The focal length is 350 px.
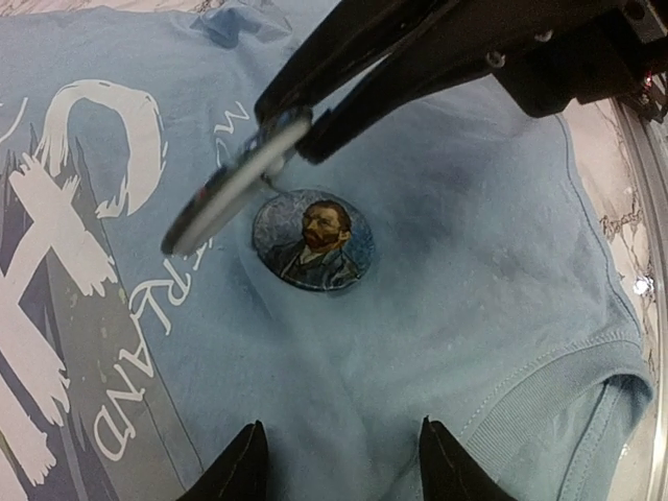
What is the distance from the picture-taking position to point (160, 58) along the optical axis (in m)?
0.163

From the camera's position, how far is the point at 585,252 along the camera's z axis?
14.4 cm

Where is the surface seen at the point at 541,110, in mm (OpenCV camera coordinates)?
(70, -52, 102)

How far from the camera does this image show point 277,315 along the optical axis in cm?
11.6

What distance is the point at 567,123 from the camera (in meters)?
0.188

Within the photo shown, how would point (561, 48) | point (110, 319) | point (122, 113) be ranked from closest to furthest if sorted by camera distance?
point (561, 48)
point (110, 319)
point (122, 113)

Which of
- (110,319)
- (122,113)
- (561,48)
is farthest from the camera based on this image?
(122,113)

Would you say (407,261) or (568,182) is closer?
(407,261)

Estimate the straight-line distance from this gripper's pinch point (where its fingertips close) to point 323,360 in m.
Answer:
0.028

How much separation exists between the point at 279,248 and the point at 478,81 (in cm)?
15.3

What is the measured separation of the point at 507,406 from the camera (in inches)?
4.31

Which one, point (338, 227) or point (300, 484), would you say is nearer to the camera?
point (300, 484)

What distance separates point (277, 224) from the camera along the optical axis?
129mm

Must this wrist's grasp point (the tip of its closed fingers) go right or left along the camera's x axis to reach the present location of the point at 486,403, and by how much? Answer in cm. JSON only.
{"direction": "right", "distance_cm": 5.1}

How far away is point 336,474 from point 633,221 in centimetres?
21.3

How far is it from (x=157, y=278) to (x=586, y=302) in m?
0.178

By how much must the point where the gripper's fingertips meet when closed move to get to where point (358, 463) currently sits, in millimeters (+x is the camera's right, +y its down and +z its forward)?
(5, 12, 6)

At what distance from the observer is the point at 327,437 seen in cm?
10.1

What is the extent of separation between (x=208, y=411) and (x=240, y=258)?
0.054 m

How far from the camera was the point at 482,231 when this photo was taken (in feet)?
0.455

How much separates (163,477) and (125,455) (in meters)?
0.015

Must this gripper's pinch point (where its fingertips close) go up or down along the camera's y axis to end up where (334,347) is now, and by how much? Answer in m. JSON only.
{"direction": "up", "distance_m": 0.024}

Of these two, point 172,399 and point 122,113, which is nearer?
point 172,399

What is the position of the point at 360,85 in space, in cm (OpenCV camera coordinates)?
(0.4, -3.3, 6.2)

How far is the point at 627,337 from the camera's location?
0.425 feet

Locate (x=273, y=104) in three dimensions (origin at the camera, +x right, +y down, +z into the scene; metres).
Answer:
(-0.013, -0.030, 0.065)

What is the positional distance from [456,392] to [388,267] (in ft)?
0.168
